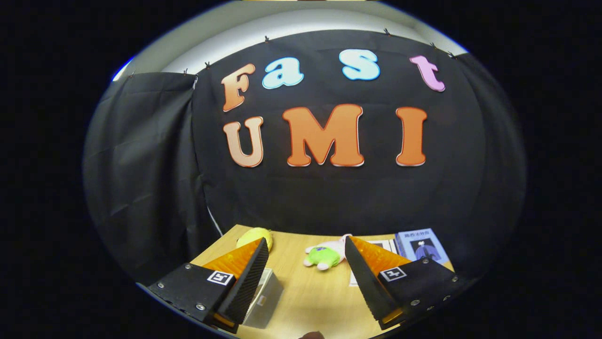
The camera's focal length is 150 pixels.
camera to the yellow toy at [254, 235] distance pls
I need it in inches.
Approx. 22.8 in.
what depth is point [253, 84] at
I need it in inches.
Approx. 27.9 in.
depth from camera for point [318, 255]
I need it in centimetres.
Approx. 46.2 cm.
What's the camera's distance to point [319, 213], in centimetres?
Approx. 79.8 cm.
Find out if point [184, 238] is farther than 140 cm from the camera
No.
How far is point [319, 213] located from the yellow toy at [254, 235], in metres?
Approx. 0.368 m.
